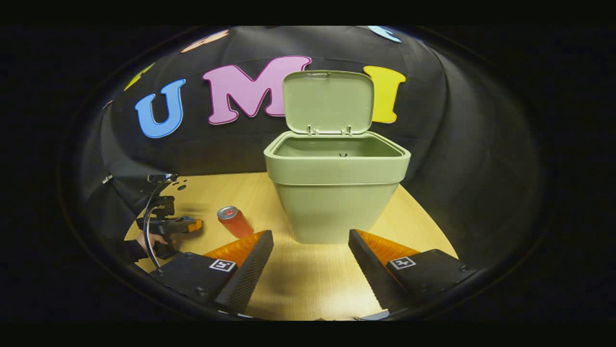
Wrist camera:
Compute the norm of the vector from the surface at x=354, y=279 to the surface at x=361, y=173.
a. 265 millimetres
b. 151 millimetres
a
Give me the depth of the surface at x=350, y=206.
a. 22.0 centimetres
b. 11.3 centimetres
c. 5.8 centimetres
a
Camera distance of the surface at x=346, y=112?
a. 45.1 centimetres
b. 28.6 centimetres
b
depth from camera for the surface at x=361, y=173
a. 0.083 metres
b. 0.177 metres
b
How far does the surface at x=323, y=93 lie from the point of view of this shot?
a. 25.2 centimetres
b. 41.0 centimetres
a
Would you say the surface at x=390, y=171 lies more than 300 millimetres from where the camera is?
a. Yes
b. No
b
